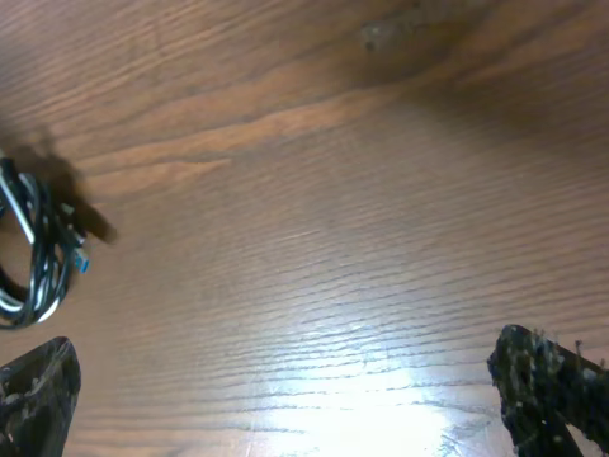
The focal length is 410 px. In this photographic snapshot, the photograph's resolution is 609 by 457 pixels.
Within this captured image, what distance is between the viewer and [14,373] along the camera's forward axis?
0.236ft

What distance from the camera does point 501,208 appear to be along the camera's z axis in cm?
22.7

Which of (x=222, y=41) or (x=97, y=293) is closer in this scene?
(x=222, y=41)

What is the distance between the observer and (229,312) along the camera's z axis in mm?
267

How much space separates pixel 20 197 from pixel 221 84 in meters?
0.159

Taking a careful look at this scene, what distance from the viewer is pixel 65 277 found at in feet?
0.943

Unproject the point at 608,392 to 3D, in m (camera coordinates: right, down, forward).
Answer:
(0.047, 0.026, 0.067)

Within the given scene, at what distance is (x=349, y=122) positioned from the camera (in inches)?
9.62

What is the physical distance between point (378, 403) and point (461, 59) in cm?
20.0

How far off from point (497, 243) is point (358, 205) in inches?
3.04

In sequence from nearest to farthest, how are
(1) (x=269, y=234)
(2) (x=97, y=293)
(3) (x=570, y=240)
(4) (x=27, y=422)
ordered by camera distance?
(4) (x=27, y=422), (3) (x=570, y=240), (1) (x=269, y=234), (2) (x=97, y=293)

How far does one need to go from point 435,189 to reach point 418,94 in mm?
54

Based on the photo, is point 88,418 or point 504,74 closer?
point 504,74

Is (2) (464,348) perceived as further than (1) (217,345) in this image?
No

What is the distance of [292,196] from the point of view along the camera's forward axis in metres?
0.254

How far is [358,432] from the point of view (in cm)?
25.0

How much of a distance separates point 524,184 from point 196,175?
0.634 ft

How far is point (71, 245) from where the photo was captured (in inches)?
10.94

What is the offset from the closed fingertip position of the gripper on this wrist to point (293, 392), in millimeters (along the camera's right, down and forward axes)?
(0, 69, 164)

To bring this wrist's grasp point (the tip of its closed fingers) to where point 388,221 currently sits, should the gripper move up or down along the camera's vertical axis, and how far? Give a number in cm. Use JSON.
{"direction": "up", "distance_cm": 3.8}

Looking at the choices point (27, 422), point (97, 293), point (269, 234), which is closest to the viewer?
point (27, 422)

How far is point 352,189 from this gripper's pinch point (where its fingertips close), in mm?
165

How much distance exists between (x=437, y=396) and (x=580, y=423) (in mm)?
180

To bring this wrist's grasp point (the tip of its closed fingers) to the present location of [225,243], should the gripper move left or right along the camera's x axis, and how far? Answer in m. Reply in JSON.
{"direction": "left", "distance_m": 0.045}

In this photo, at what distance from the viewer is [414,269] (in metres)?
0.239

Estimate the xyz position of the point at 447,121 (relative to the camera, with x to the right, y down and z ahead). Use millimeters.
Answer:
(78, -59, 232)

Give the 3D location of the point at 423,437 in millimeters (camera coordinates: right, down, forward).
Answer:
(68, 120, 241)
